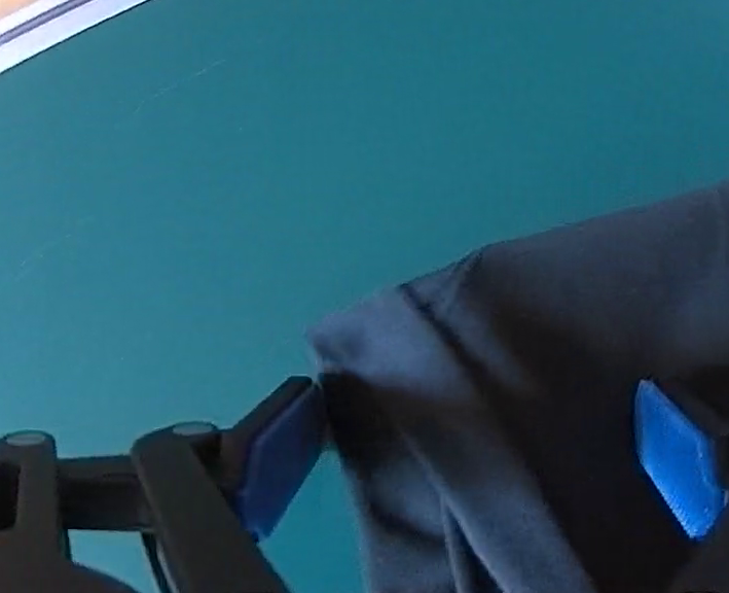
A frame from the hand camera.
Using depth, how far is the spot at pixel [349, 48] from the spot at pixel [329, 100]?

Approximately 0.8 in.

Tell me: the spot at pixel [646, 90] or the spot at pixel [457, 369], which is nearer the camera?

The closer one is the spot at pixel [457, 369].

Depth estimate for the spot at pixel [349, 48], please.

I'd estimate 8.3 in.

Work out how far the spot at pixel [329, 100] is from the camera's viewpoint.

Approximately 8.0 in.

In terms of distance to the camera, which is greater: the spot at pixel [576, 132] or the spot at pixel [688, 269]?

The spot at pixel [576, 132] is more distant.

Less than 3 in between the lens and the spot at pixel [538, 304]?

no

Estimate the true distance between the spot at pixel [457, 369] and the spot at pixel [646, 90].

Best guess: 4.7 in.

